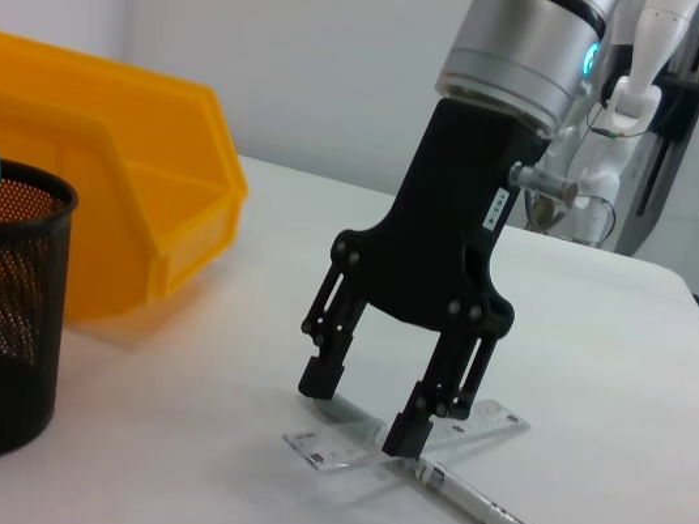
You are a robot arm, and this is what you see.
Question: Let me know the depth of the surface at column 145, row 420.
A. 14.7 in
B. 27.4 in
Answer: A

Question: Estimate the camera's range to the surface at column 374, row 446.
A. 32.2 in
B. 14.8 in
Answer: B

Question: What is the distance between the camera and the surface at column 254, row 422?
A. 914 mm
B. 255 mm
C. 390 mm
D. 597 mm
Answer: C

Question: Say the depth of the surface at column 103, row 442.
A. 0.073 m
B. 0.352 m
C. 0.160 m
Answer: B

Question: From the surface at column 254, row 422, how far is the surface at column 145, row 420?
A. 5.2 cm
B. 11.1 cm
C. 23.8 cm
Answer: A

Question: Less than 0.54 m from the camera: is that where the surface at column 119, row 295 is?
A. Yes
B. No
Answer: A

